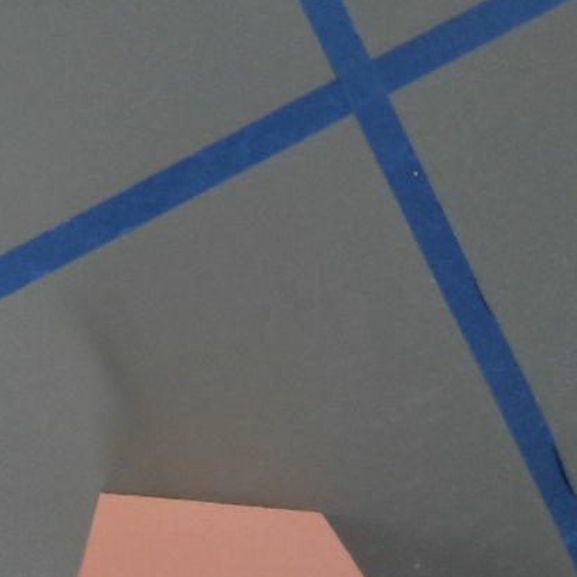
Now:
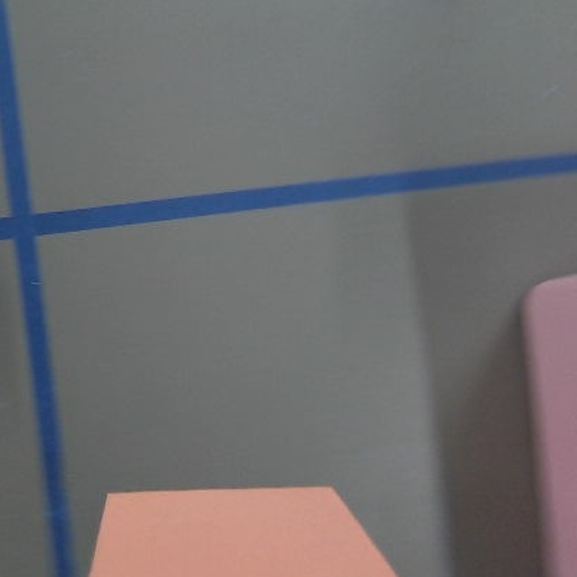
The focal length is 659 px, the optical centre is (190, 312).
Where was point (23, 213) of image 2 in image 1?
[357, 65]
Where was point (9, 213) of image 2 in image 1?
[332, 77]
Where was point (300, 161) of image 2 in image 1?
out of view
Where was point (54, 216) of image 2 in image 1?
[408, 49]
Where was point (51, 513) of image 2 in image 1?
[558, 539]
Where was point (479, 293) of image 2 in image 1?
out of view
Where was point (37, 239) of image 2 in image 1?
[392, 98]
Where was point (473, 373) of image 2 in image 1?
out of view
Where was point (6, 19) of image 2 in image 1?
out of view
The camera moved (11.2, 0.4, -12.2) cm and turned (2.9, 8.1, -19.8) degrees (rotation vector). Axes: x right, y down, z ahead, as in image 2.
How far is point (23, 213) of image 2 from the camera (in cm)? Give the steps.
Same point in image 1: (357, 65)
Lens distortion: small
With the camera's turn undone = (357, 65) rotated by (-2.9, -8.1, 19.8) degrees = (325, 161)
Parallax in x = 325 − 23 = 302 px
Pixels from centre = 325 − 190 = 135 px
Depth = (focal length × move right − pixels from centre × move ahead) ÷ parallax = (659 × 11.2 − 135 × (-12.2)) ÷ 302 = (7380.8 − (-1647)) ÷ 302 = 9027.8 ÷ 302 = 29.9 cm
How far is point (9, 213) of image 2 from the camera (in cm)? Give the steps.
Same point in image 1: (332, 77)
Lens distortion: small
With the camera's turn undone = (332, 77) rotated by (-2.9, -8.1, 19.8) degrees = (299, 163)
Parallax in x = 299 − 9 = 290 px
Pixels from centre = 299 − 190 = 109 px
Depth = (focal length × move right − pixels from centre × move ahead) ÷ parallax = (659 × 11.2 − 109 × (-12.2)) ÷ 290 = (7380.8 − (-1329.8)) ÷ 290 = 8710.6 ÷ 290 = 30.0 cm
